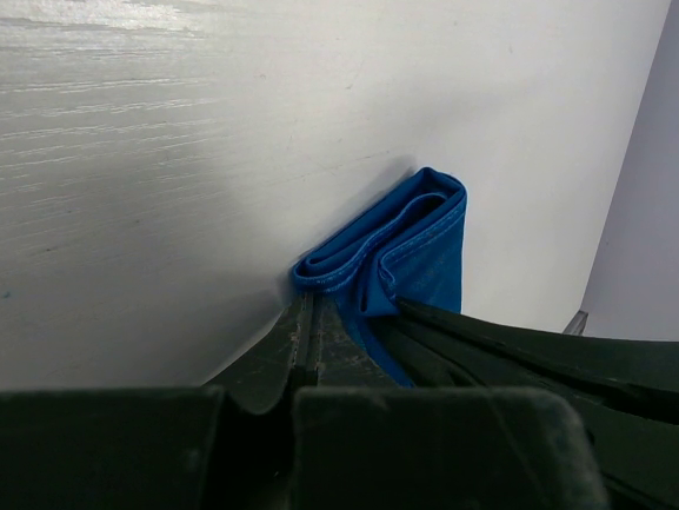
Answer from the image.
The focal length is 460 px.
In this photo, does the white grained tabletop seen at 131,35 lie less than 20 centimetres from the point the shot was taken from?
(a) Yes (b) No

a

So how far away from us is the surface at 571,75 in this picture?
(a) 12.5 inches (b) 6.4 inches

a

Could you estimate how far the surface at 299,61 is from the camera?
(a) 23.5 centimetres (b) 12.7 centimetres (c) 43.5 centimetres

b

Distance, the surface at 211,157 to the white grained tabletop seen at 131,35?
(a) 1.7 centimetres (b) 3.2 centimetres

b

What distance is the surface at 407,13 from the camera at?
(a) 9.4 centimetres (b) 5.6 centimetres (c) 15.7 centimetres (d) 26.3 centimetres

c

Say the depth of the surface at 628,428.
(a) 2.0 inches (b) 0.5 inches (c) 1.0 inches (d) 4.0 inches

d

